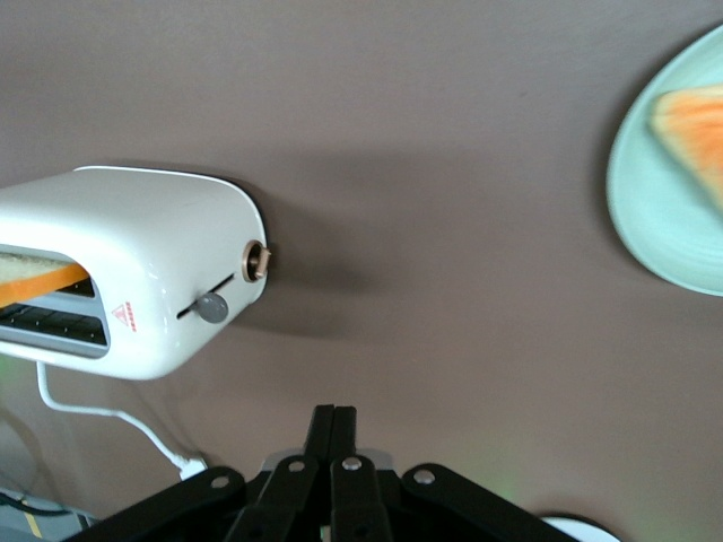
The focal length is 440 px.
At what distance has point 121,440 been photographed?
2.051ft

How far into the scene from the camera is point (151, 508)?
0.092 meters

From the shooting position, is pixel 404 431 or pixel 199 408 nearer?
pixel 404 431

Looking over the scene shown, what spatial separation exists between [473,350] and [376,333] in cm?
9.8

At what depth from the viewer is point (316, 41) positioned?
13.79 inches

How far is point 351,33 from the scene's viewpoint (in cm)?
34.2

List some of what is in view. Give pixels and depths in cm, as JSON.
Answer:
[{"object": "toaster button", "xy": [210, 307], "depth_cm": 32.3}]

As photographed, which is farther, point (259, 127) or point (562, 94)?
point (259, 127)

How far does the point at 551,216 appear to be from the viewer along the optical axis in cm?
36.1

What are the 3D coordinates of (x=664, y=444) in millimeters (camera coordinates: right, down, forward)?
(291, 168, 420)

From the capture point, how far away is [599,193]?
345 mm

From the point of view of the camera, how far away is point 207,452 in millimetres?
587

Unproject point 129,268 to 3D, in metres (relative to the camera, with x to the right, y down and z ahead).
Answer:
(-0.155, -0.003, 0.284)

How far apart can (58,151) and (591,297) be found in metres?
0.544

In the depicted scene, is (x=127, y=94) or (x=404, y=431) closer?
(x=127, y=94)

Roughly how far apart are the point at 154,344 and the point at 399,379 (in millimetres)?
251

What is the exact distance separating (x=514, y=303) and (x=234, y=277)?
0.823 feet

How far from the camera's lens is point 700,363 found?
380mm
